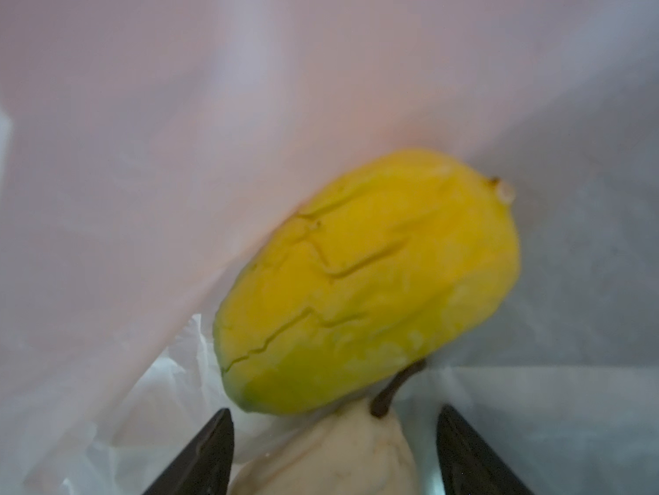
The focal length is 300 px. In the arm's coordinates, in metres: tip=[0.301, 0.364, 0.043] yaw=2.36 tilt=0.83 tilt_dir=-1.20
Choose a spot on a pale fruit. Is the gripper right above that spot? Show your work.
Pale fruit: at (325, 473)
Where the gripper would land: (328, 424)
Error right in the image ≈ 0.008 m
Error up in the image ≈ -0.006 m
Image right, in the arm's axes = (cos(yaw), sin(yaw)) = (cos(2.36), sin(2.36)) = (-0.710, 0.704)
Image up, in the arm's axes = (-sin(yaw), cos(yaw)) = (-0.704, -0.710)
Move = error right · image right + error up · image up = 0.008 · (-0.710, 0.704) + (-0.006) · (-0.704, -0.710) = (-0.001, 0.010) m
New position = tip + move = (0.301, 0.364) + (-0.001, 0.010) = (0.300, 0.374) m
Length of the move = √((-0.001)² + 0.010²) = 0.010 m
Lined up (within 0.02 m)? 0.010 < 0.02, so yes
